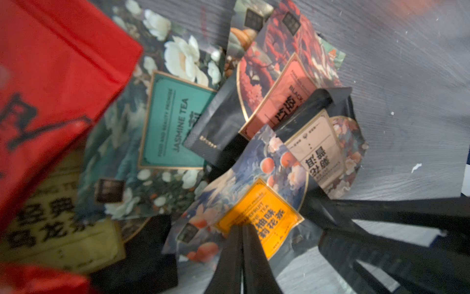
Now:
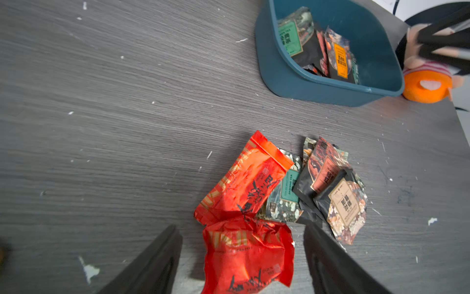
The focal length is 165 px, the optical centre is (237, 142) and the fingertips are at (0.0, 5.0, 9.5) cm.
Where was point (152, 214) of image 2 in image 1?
out of view
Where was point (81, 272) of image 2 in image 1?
out of view
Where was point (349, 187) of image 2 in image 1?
[332, 131]
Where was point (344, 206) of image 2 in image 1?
[311, 170]
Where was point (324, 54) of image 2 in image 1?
out of view
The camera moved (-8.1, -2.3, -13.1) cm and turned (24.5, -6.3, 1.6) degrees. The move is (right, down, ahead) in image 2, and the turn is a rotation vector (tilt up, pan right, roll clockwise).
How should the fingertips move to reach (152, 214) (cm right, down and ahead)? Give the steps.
Same point in image 1: out of view, so can't triangulate
Depth by eye ≈ 15.0 cm
Right of the camera ≈ -7.8 cm
Down from the camera ≈ 6.2 cm
Offset = (right, down, depth) - fingertips = (-7.8, 6.2, 15.0) - (0.0, 5.0, 9.5) = (-7.8, 1.2, 5.5) cm
Between the fingers? no
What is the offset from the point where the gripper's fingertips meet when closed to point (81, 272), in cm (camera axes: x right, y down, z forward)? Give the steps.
Same point in image 1: out of view, so can't triangulate
Depth by eye ≈ 12.5 cm
Right of the camera ≈ -12.0 cm
Down from the camera ≈ 9.2 cm
Offset = (right, down, depth) - fingertips = (-12.0, 9.2, 12.5) - (0.0, 5.0, 9.5) = (-12.0, 4.2, 3.0) cm
Between the fingers? no
